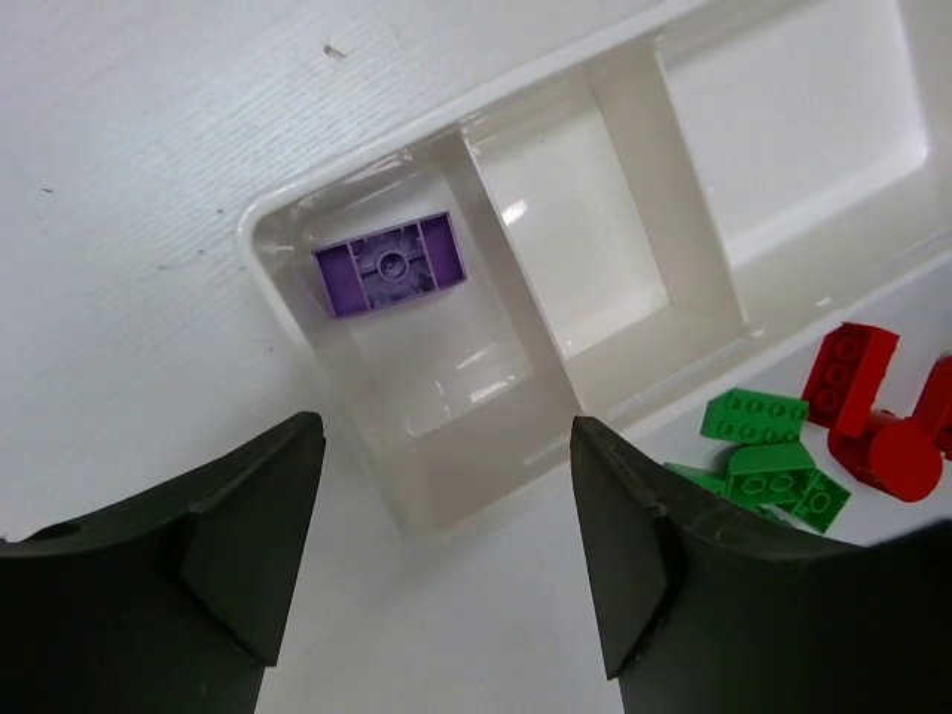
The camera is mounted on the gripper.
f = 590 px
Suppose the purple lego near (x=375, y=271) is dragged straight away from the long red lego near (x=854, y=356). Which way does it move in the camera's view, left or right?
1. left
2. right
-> 1
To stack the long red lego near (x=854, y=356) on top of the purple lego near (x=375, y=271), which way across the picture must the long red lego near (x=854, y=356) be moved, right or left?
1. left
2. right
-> 1
